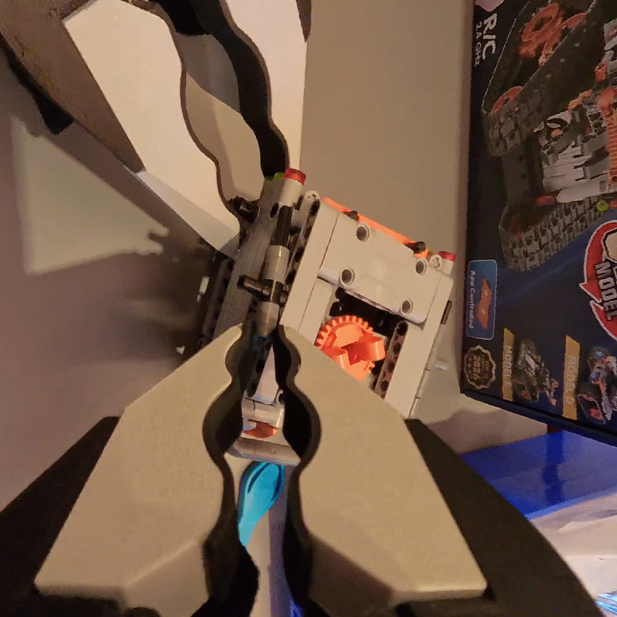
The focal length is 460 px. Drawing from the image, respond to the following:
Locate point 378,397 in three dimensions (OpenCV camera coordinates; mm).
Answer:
(15, 21, 101)

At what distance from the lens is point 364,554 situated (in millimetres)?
64

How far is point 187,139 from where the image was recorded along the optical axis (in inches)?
5.90

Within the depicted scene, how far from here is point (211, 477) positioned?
7.5cm

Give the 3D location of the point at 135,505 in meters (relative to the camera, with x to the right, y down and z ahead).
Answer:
(-0.028, 0.032, 0.068)

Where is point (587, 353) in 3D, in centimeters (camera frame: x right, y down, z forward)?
(14.9, 2.8, 26.4)

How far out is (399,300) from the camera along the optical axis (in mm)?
185

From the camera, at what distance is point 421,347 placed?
0.195m

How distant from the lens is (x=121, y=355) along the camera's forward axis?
236 millimetres

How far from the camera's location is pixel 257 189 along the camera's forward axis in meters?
0.269

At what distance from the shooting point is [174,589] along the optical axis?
0.197 feet

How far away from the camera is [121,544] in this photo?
2.43 inches
